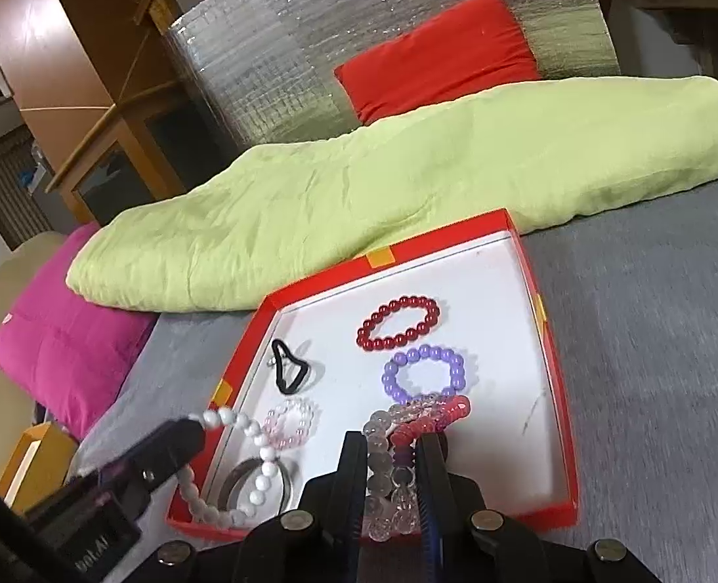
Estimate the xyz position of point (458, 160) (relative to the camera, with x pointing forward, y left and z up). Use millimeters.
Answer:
(393, -100, 138)

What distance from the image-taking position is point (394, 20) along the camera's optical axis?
0.75 m

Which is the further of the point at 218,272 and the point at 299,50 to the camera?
the point at 299,50

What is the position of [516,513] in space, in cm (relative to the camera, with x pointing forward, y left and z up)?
(16.1, -7.5, -10.5)

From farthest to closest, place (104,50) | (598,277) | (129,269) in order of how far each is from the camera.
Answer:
(104,50)
(129,269)
(598,277)

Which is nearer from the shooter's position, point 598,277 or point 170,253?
point 598,277

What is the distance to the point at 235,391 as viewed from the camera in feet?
1.13

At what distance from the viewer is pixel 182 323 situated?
1.787 ft

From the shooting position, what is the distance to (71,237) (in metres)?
0.70

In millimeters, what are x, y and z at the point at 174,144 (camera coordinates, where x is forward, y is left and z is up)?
(928, 482, 393)

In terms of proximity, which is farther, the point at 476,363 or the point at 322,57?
the point at 322,57

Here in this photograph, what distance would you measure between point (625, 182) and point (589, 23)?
0.63 m

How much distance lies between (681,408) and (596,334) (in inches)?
3.04

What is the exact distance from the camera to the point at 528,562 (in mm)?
57

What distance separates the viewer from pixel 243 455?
0.932 ft

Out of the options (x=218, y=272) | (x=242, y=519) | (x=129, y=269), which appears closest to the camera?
(x=242, y=519)

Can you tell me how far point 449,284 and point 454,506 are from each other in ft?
0.85

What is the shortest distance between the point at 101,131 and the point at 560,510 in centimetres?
112.6

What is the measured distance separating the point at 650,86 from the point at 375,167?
1.013ft

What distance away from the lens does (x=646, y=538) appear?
117 millimetres

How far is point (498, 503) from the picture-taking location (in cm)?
16.9

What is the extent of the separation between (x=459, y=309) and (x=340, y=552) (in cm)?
24.4

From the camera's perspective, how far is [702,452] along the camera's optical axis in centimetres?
13.2
